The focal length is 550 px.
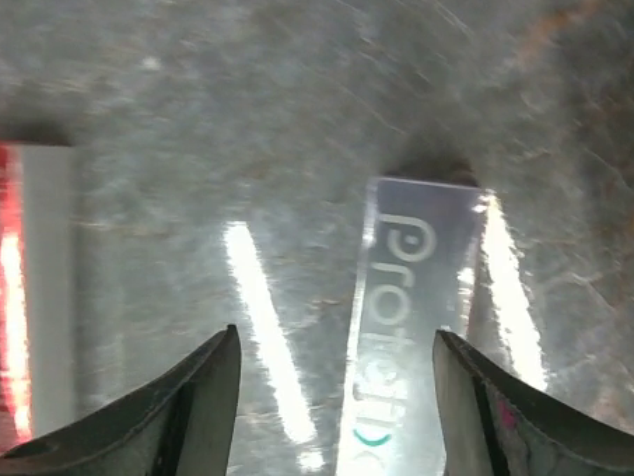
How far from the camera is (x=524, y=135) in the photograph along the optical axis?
227 mm

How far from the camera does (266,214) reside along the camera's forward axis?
25.4cm

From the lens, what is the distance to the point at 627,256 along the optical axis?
0.225 m

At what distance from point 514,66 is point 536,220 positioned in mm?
64

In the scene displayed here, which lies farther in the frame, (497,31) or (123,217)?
(123,217)

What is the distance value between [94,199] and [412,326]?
0.165 metres

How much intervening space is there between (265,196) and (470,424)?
16.8 cm

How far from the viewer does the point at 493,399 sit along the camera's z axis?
0.304 ft

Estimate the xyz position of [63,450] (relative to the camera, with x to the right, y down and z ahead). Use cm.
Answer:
(-3.4, 2.8, 7.3)

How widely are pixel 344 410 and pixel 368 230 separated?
7.6 cm

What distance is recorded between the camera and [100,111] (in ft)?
0.863

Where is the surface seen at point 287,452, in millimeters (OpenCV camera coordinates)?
(-15, 108, 269)

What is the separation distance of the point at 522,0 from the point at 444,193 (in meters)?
0.089

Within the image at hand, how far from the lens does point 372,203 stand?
206mm

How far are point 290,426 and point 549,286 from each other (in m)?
0.140

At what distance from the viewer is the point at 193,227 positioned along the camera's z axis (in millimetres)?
262

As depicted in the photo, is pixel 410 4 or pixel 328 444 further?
pixel 328 444

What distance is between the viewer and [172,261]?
0.267 meters

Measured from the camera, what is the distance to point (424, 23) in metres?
0.229

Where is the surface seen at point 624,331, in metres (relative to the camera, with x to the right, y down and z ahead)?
(0.134, 0.040, 0.229)

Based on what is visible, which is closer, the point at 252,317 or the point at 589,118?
the point at 589,118
